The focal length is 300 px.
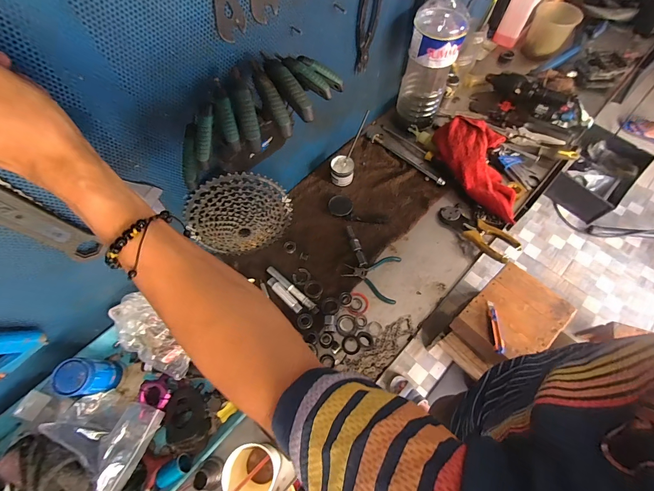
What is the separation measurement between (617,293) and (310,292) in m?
1.665

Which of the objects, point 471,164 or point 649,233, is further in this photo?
point 649,233

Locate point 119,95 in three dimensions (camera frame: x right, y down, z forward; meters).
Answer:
(-0.243, -0.176, 0.355)

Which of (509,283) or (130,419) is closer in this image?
(130,419)

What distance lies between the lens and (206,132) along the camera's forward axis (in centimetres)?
36.2

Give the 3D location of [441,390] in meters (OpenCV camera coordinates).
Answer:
(0.498, 0.632, 1.322)

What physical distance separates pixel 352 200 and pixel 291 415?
53.8 centimetres

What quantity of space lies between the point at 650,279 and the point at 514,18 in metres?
1.465

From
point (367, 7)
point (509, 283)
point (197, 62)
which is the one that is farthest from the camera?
point (509, 283)

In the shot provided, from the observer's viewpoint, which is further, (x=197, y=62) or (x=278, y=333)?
(x=197, y=62)

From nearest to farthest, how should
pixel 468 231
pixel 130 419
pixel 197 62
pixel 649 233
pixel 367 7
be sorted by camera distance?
pixel 197 62 → pixel 130 419 → pixel 367 7 → pixel 468 231 → pixel 649 233

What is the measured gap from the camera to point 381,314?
0.596 meters

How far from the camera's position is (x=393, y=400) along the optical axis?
212 millimetres

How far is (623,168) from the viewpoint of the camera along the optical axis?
1.149m

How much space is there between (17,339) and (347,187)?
634mm

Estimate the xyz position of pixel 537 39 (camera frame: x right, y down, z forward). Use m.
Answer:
(0.636, -0.624, 0.921)

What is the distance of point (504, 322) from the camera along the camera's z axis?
102.8 centimetres

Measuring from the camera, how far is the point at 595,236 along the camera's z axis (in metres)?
1.602

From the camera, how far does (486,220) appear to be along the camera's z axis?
668 millimetres

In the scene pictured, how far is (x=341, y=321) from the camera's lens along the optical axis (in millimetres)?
588

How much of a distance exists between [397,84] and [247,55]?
48.3 cm

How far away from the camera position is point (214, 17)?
14.77 inches

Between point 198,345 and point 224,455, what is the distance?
392 millimetres
